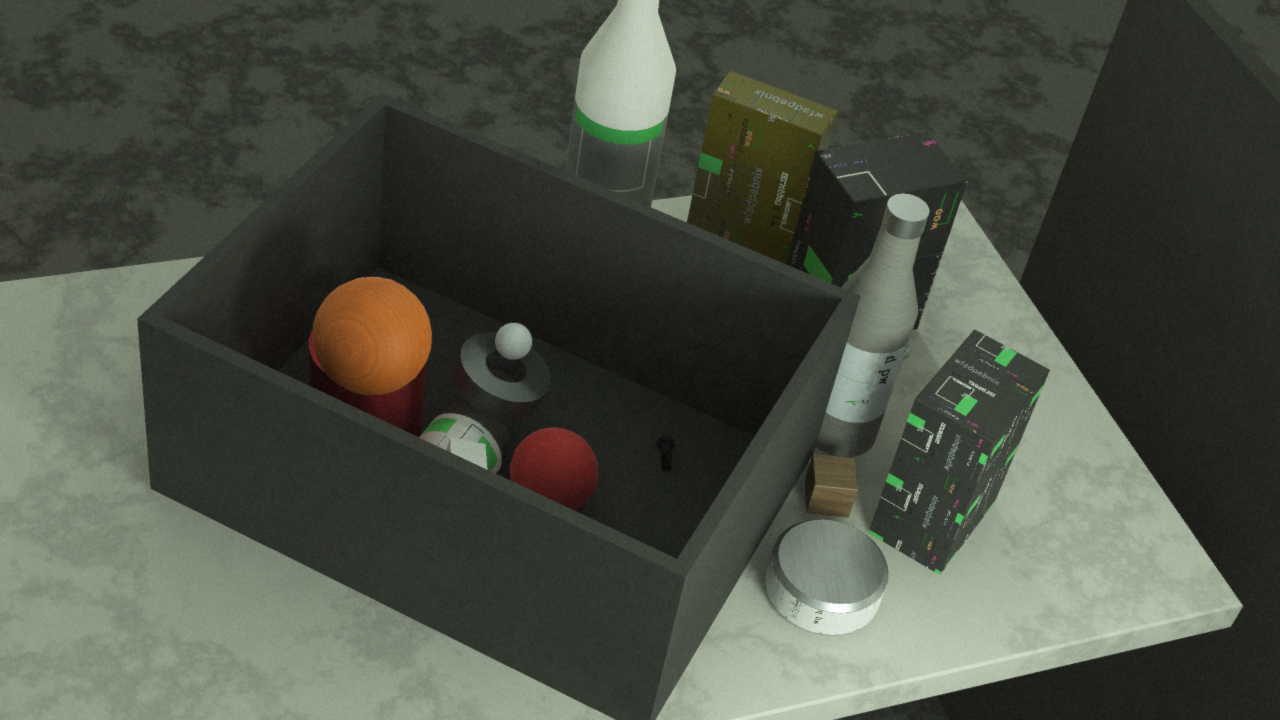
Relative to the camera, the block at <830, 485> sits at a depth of 136 centimeters.
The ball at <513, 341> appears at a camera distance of 133 centimeters.
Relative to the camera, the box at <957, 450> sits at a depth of 128 centimeters.
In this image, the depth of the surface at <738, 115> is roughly 144 centimeters.
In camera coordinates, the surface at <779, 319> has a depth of 134 centimeters.
